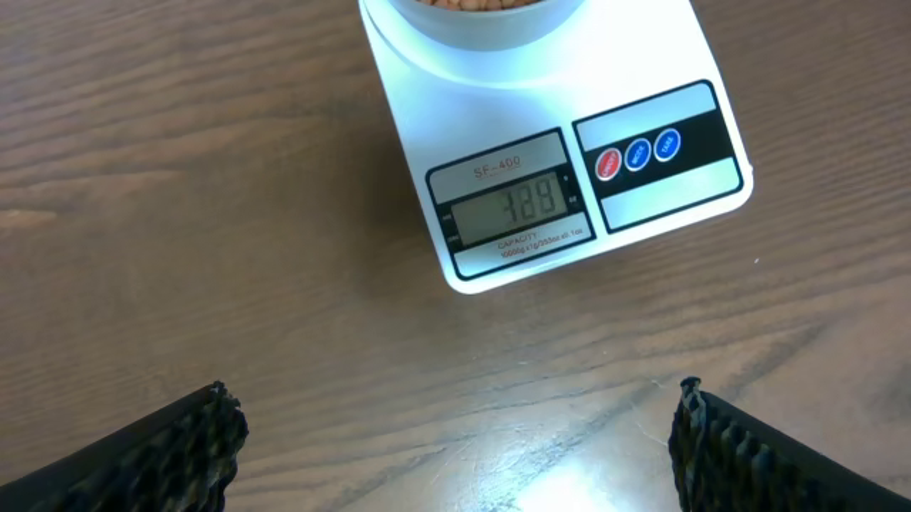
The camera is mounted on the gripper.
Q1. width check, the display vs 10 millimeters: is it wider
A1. Yes.

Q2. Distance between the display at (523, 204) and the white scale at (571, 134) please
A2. 40 millimeters.

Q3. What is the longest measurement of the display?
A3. 51 millimeters.

